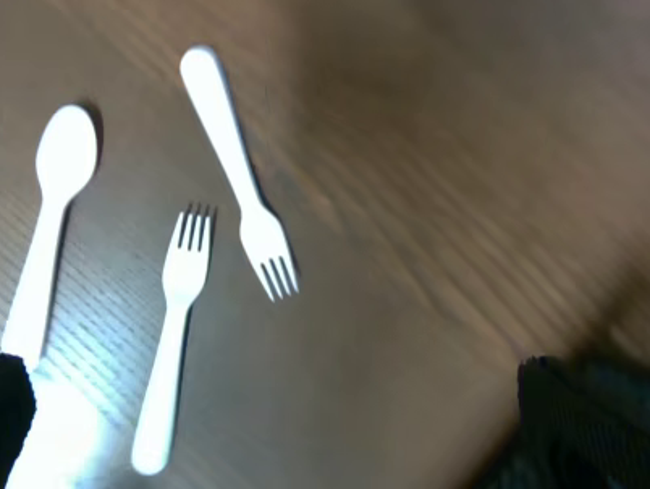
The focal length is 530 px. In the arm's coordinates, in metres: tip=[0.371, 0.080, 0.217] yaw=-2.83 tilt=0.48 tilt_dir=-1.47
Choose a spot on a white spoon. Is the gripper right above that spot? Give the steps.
White spoon: at (65, 159)
Where the gripper would land: (226, 256)
Offset right in the picture ≈ -0.098 m
Offset up in the picture ≈ 0.059 m
Picture right, in the arm's axes = (cos(yaw), sin(yaw)) = (cos(-2.83), sin(-2.83)) = (-0.952, -0.307)
Picture up, in the arm's axes = (-sin(yaw), cos(yaw)) = (0.307, -0.952)
Move = offset right * picture right + offset up * picture up = -0.098 * (-0.952, -0.307) + 0.059 * (0.307, -0.952) = (0.111, -0.026) m
New position = tip + move = (0.371, 0.080) + (0.111, -0.026) = (0.482, 0.054) m
Distance to move = sqrt(0.111^2 + (-0.026)^2) = 0.114 m
Lined up (within 0.02 m)? 0.114 >= 0.02, so no
